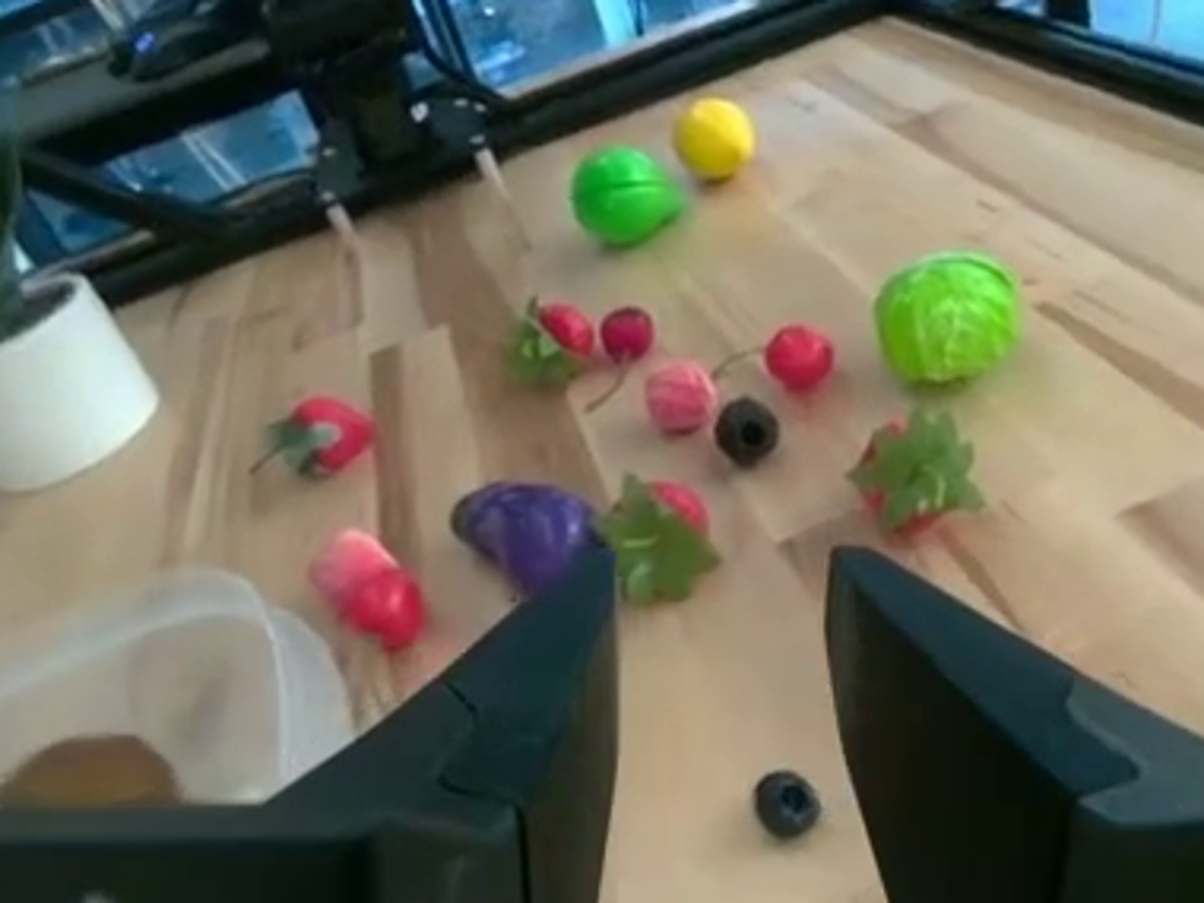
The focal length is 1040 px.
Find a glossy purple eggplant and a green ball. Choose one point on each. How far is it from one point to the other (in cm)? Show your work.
Glossy purple eggplant: pixel (524, 524), depth ≈ 33.5 cm
Green ball: pixel (945, 312), depth ≈ 35.2 cm
Offset in the image plane ≈ 15.8 cm
Depth offset = 35.2 - 33.5 = 1.7 cm
Total distance = sqrt(offset in the image plane^2 + depth offset^2) = sqrt(15.8^2 + 1.7^2) = 15.9 cm
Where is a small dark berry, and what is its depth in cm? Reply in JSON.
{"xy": [749, 426], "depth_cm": 36.4}
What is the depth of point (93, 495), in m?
0.493
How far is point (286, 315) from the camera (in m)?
0.611
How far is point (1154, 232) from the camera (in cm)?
41.1
